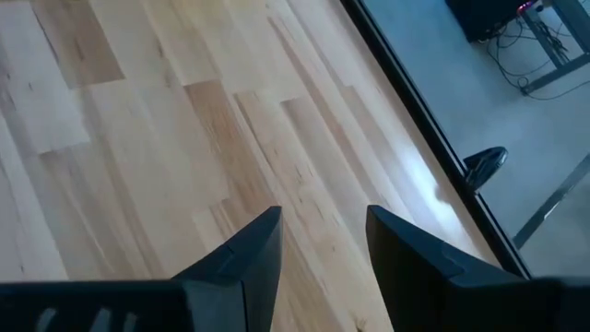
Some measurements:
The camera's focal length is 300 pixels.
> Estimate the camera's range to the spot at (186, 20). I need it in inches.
12.5 in
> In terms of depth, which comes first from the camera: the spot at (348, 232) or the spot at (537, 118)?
The spot at (348, 232)
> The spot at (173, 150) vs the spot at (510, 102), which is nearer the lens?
The spot at (173, 150)
